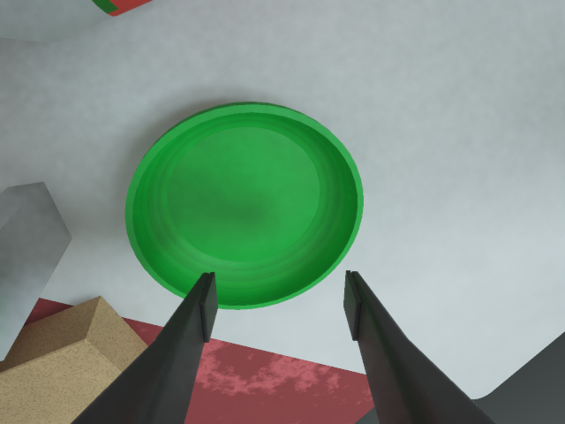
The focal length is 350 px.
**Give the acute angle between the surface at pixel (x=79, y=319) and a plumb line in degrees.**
0

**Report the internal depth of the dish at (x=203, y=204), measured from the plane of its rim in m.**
0.023

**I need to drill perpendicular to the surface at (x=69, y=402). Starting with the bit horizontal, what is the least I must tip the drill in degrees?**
90

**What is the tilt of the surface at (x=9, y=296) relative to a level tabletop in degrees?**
90

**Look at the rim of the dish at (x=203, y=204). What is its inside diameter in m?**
0.107

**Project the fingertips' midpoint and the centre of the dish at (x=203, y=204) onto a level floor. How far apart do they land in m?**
0.013

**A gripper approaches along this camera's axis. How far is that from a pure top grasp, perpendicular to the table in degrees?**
33

